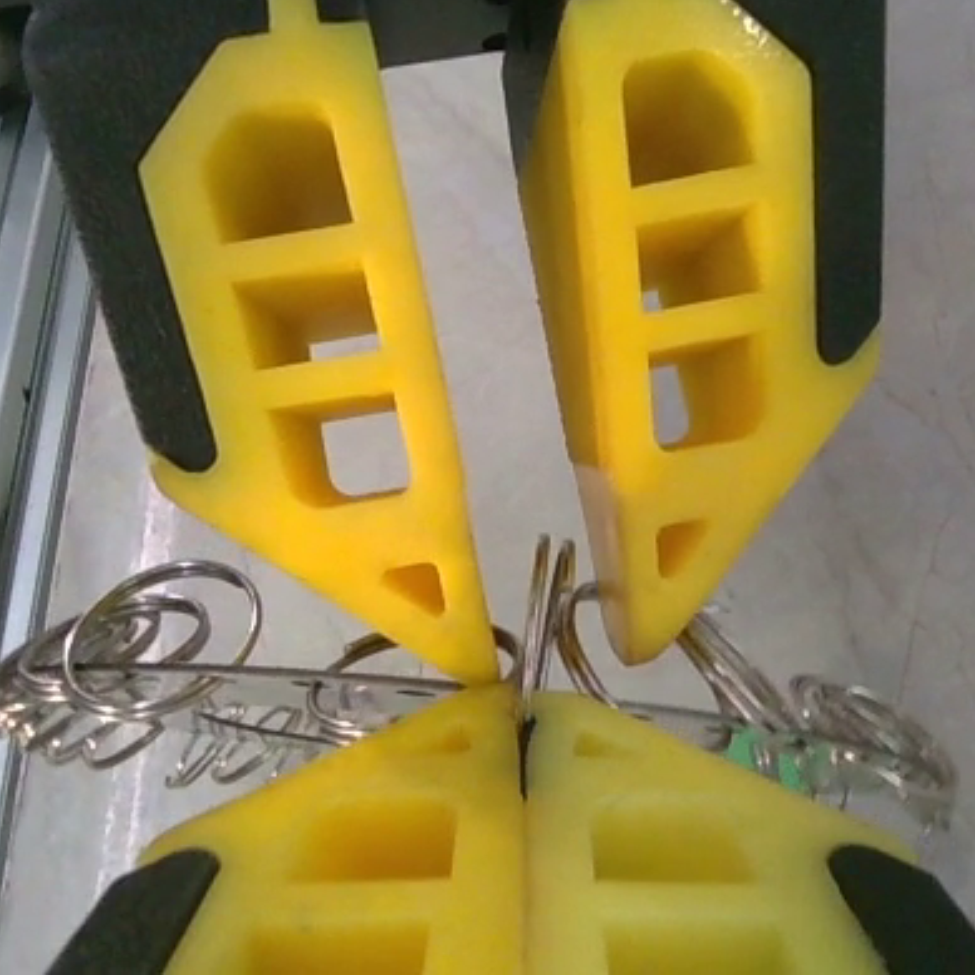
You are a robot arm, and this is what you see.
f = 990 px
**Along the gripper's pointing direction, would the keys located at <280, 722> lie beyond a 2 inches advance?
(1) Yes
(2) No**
(2) No

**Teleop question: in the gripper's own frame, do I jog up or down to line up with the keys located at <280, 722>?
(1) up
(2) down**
(2) down

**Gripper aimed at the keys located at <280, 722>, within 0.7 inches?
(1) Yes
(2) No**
(2) No

